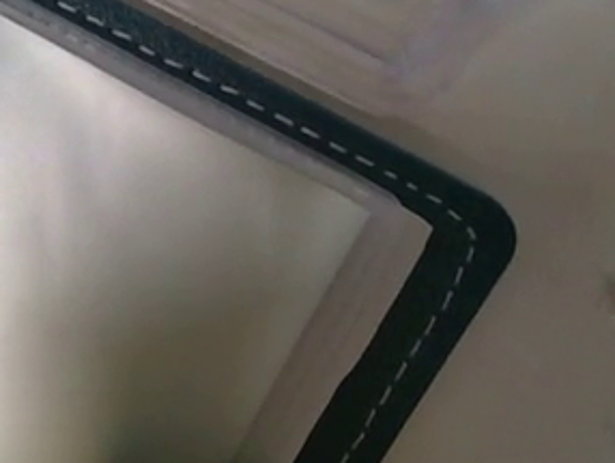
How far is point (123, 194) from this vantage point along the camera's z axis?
0.288 ft

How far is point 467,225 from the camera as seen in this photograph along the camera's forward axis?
9.0 cm

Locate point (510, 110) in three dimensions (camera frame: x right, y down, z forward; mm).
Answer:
(20, -12, 88)

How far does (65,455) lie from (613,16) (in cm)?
7.3

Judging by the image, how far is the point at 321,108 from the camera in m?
0.087

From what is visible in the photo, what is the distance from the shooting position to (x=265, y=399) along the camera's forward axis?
93mm

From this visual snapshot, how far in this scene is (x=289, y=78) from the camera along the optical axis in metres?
0.087

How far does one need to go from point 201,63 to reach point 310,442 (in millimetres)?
42

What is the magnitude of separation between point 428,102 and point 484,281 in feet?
0.063

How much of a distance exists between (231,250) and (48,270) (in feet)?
0.066

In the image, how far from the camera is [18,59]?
84mm

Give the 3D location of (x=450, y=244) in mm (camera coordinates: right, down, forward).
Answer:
(14, 1, 90)

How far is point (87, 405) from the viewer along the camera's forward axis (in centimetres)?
9.3

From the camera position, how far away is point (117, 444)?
0.308 feet

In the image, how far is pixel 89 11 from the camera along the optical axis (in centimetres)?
8.5

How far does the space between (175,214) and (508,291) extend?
35mm

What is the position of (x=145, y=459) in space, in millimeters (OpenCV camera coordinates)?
(-18, 26, 94)
